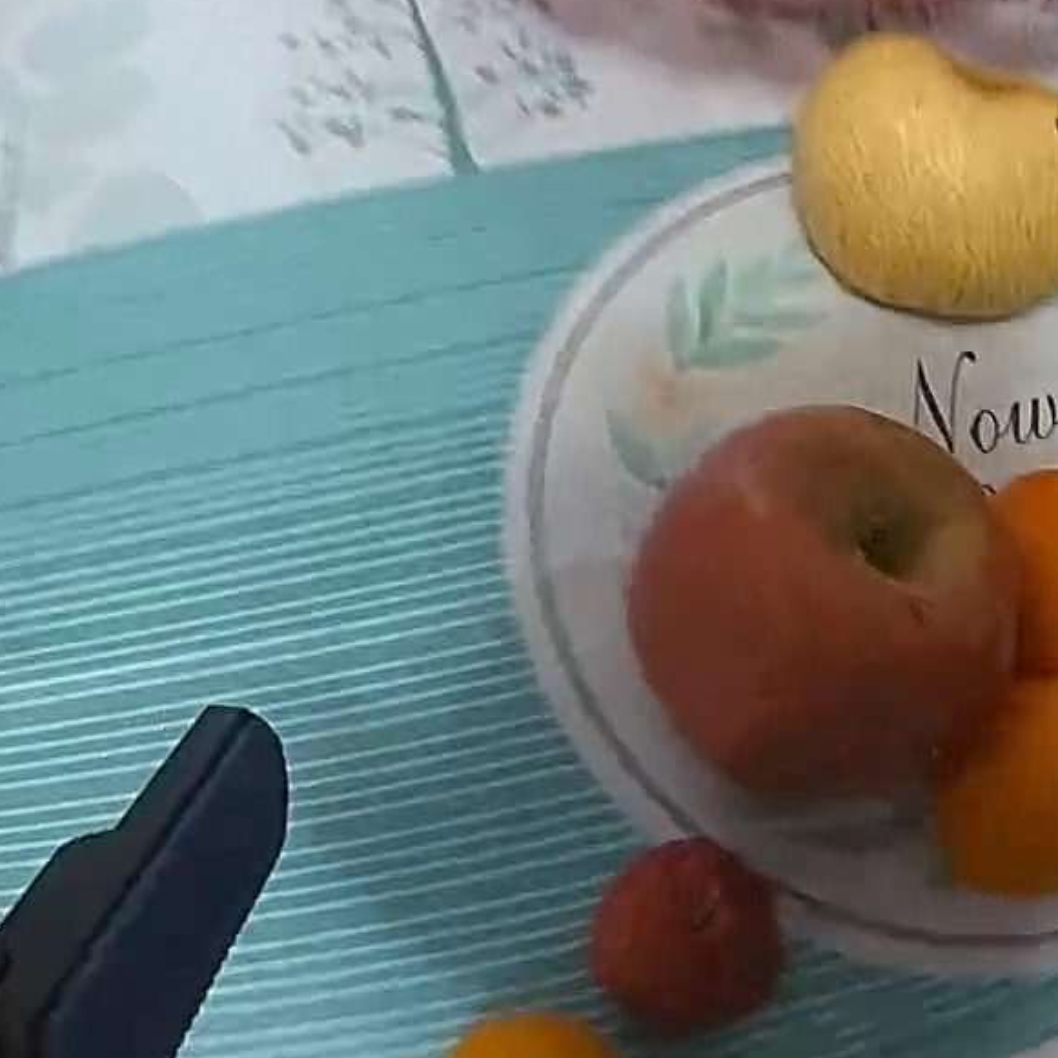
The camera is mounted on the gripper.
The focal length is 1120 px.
> Looking from the camera, on which side of the lychee would you fail to find the yellow pear, right or left?
Left
> Would a line sliding down from the top of the photo reach the lychee before the yellow pear?
No
> Reading this image like a line of Arabic text, which would you reach first, the lychee or the yellow pear?
The yellow pear
> When carrying the red apple past obstacles, does the arm need less clearance than with the lychee?
No
> Set down on a tray, which would leave more free space on it, the yellow pear or the lychee?
The lychee
> If this photo were rotated 360 degrees, which side would the red apple be on, right or left?
Right
